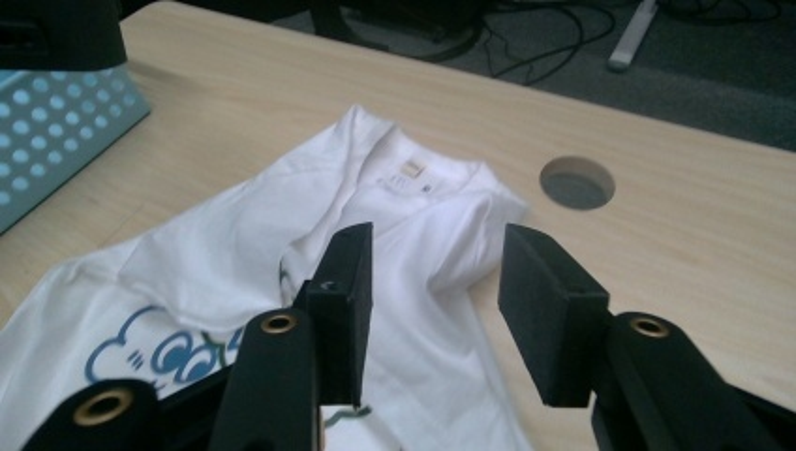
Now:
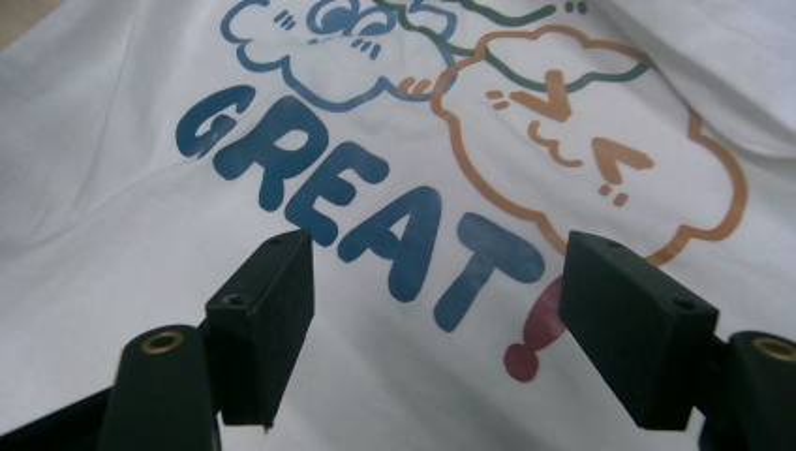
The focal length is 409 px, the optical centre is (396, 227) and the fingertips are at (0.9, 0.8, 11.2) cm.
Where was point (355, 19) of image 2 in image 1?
[187, 358]
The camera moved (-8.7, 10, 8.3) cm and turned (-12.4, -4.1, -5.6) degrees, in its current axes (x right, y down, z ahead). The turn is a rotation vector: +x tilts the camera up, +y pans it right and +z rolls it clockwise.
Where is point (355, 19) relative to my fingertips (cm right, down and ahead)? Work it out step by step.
In image 1: (187, 358)
Lens distortion: small
Without the rotation = (187, 358) rotated by (12.4, 4.1, 5.6) degrees = (223, 245)
Disparity in y = 245 - 19 = 226 px
Pixels from centre = 245 - 227 = 18 px
Depth = (focal length * move down - pixels from centre * move ahead) / disparity = (409 * 10 - 18 * 8.3) / 226 = (4090 - 149.4) / 226 = 3940.6 / 226 = 17.4 cm
Right of the camera = (x - centre x) * depth / focal length = (355 - 396) * 17.4 / 409 = -1.7 cm
Down from the camera = (y - centre y) * depth / focal length = (19 - 227) * 17.4 / 409 = -8.8 cm
From the fingertips = (right, down, depth) - fingertips = (-1.7, -8.8, 17.4) - (0.9, 0.8, 11.2) = (-2.6, -9.6, 6.2) cm
If I closed now, would that point be between the fingertips? no
